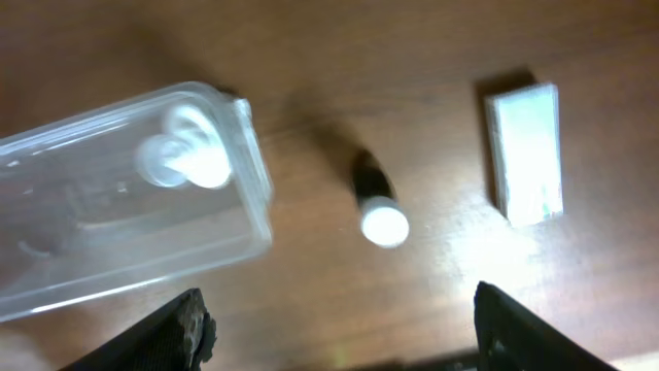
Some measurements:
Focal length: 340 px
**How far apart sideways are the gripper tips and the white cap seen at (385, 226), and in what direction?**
right 1.6 inches

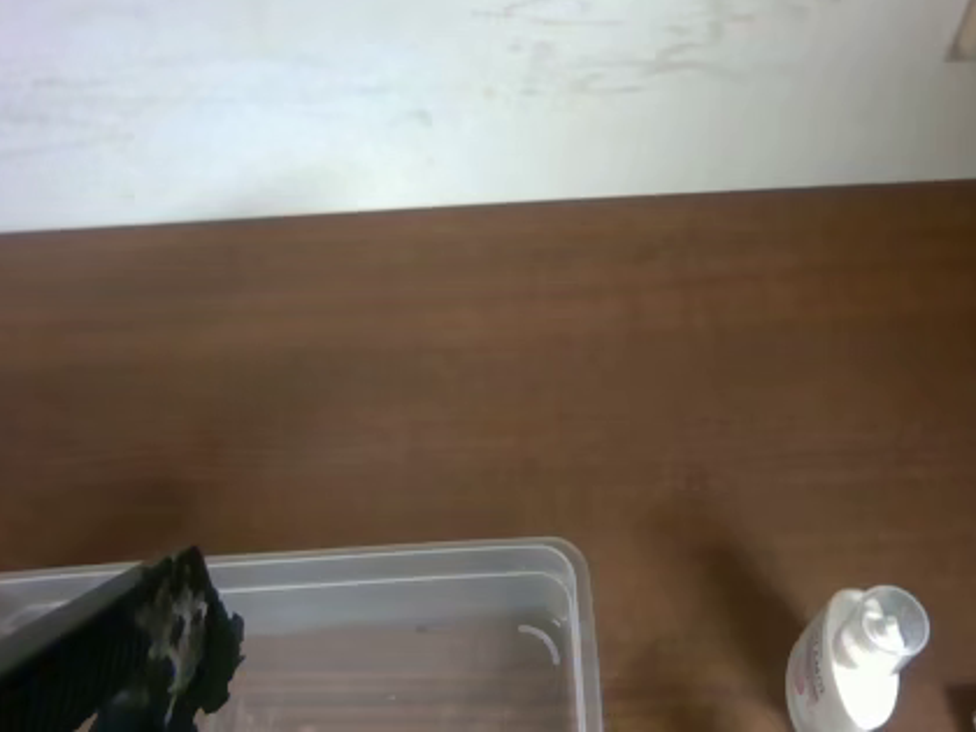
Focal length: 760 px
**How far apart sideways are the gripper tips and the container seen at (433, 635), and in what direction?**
left 3.4 inches

